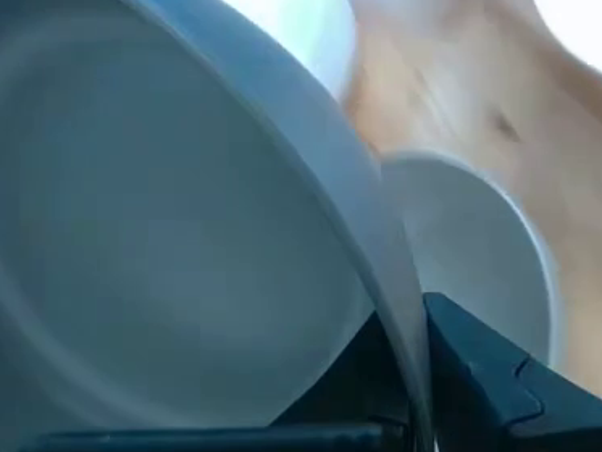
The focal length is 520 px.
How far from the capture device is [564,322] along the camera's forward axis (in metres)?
0.24

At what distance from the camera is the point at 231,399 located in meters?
0.15

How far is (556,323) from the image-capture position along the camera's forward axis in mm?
232

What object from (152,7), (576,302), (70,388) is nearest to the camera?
(152,7)

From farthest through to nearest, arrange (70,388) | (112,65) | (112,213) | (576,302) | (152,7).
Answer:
(576,302)
(70,388)
(112,213)
(112,65)
(152,7)

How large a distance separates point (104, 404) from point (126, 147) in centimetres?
8.0

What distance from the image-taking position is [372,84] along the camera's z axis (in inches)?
13.38

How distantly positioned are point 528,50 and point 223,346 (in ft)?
0.73

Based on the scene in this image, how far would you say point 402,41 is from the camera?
32.5cm

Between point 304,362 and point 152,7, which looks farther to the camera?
point 304,362

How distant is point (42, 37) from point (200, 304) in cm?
7.3

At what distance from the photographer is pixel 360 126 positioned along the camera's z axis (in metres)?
0.34

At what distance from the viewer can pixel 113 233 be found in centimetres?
14.9

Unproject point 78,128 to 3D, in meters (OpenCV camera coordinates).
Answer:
(-0.053, -0.024, 0.137)

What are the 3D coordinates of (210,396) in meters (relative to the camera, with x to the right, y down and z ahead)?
(-0.025, 0.048, 0.155)

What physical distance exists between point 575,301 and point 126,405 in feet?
0.65

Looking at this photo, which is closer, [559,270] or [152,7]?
[152,7]

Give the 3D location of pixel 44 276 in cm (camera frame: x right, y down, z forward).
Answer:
(-7.2, 1.5, 16.2)

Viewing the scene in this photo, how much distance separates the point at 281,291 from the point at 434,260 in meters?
0.16

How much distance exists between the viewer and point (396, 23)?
0.33m

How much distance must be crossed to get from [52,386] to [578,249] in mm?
221

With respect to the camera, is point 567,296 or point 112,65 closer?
point 112,65

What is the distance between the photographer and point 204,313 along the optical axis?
5.86 inches
